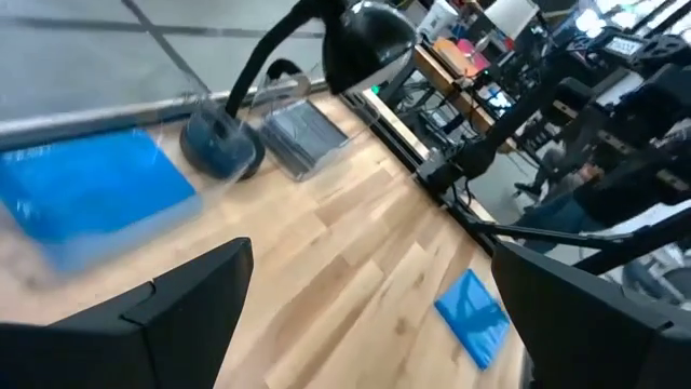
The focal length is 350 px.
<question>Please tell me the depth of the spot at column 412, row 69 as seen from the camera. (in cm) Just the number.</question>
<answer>195.9</answer>
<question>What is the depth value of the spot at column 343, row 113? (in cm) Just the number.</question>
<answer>86.4</answer>
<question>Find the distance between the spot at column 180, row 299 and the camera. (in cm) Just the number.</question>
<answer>6.8</answer>
